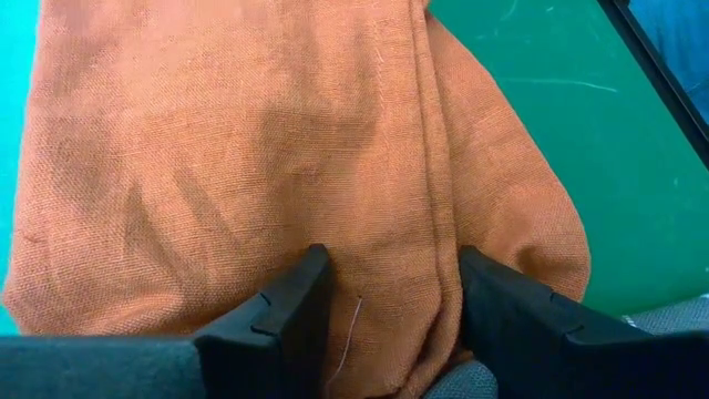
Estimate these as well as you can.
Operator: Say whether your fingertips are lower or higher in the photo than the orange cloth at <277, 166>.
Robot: The fingertips are lower in the photo.
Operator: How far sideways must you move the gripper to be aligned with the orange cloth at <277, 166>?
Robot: About 3.4 cm to the left, I think.
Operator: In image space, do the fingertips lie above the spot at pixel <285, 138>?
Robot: No.
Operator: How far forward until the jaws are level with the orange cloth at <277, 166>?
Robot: 0.6 cm from the fingertips.
